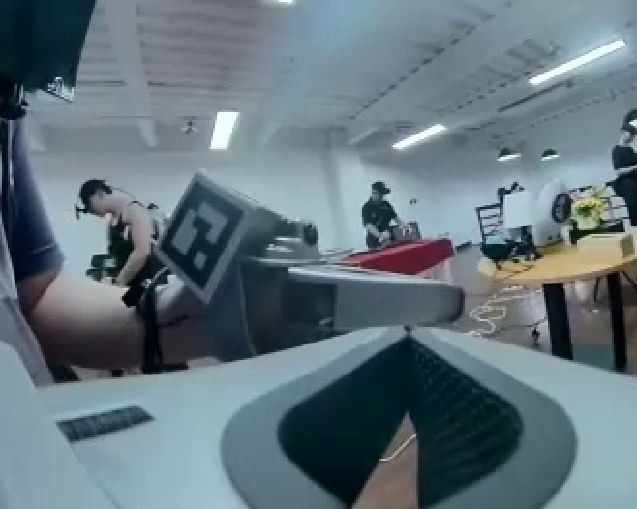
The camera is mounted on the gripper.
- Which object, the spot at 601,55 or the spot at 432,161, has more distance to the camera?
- The spot at 432,161 is the farther one.
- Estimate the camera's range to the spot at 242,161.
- Its depth is about 461 cm.
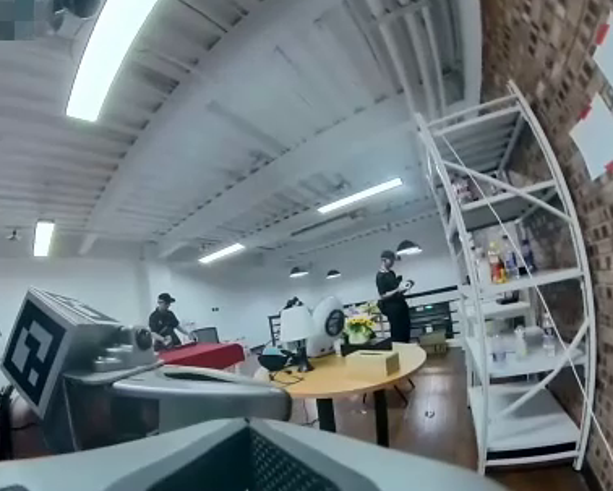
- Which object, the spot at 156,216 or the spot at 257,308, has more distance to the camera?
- The spot at 257,308 is the farther one.
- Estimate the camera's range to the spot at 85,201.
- Its depth is about 240 cm.
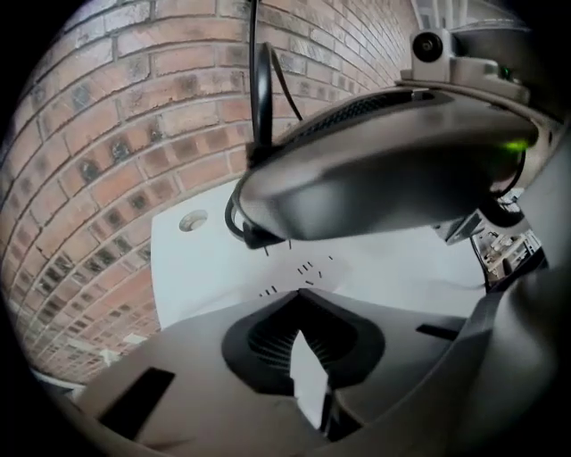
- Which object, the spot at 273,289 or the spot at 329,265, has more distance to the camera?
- The spot at 329,265 is the farther one.
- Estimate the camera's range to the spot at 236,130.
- Its depth is about 25 cm.
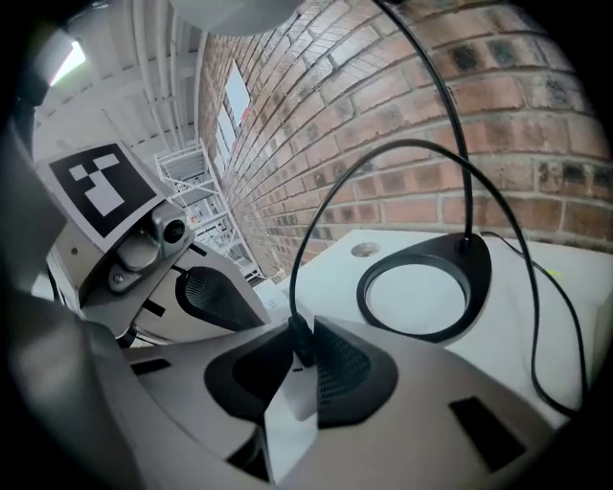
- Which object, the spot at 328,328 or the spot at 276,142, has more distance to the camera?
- The spot at 276,142 is the farther one.
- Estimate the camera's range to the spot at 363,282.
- Its depth is about 17 cm.
